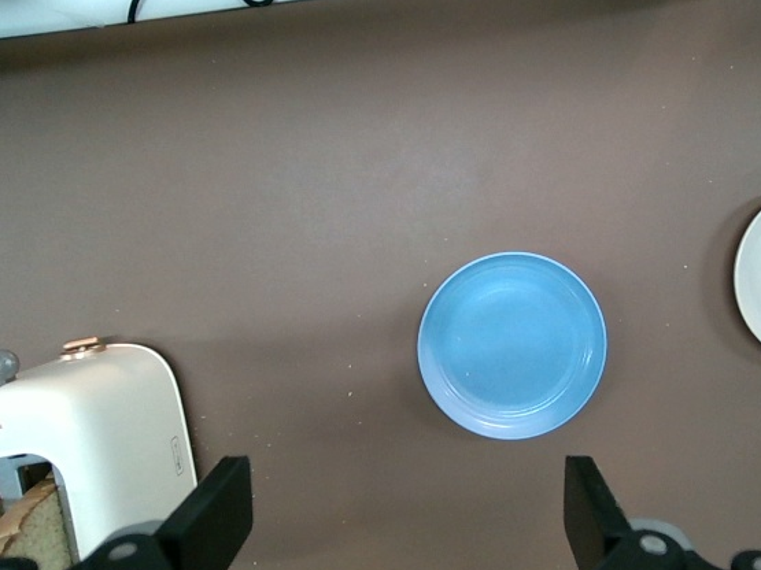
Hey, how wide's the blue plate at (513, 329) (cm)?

roughly 19.7 cm

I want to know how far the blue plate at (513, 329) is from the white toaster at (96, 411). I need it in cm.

My estimate is 38.5 cm.

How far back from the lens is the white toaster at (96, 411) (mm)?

I'd say 421 mm.

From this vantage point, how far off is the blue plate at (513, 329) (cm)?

The blue plate at (513, 329) sits about 56.9 cm away.

